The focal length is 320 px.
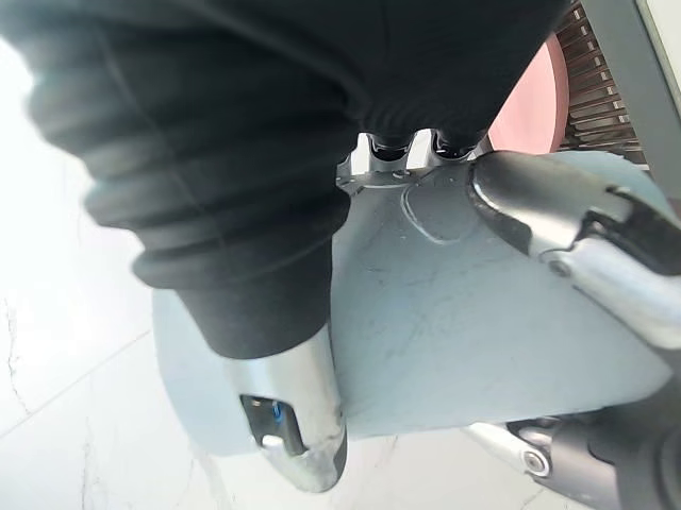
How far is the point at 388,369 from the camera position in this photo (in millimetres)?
84

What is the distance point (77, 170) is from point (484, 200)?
2.100 ft

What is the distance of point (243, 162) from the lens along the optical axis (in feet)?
0.15

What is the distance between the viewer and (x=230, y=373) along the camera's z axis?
0.225 ft

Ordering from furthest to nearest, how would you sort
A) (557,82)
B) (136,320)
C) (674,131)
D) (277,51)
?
1. (136,320)
2. (557,82)
3. (674,131)
4. (277,51)

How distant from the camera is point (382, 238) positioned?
3.39 inches

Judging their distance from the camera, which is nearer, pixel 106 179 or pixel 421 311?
pixel 106 179

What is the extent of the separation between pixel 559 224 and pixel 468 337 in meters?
0.03

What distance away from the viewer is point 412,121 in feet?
0.27

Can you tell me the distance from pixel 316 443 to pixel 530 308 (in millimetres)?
61

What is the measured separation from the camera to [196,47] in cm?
4.1

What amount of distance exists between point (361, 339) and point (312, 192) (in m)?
0.04

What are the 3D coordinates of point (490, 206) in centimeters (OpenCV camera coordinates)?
(3.6, -1.4, 7.3)

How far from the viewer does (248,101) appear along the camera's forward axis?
0.05 meters

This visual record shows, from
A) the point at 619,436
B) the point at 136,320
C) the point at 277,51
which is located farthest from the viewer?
the point at 136,320

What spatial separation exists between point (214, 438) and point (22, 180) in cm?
63.3

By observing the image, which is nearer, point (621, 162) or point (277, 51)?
point (277, 51)

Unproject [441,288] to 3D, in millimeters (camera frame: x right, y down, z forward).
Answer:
(28, 5, 82)

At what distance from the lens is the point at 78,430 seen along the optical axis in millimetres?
539

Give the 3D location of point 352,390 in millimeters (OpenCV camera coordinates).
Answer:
(5, 33, 85)

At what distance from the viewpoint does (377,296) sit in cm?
8.4

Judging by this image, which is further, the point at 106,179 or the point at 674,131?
the point at 674,131

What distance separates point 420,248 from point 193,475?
2.183 feet
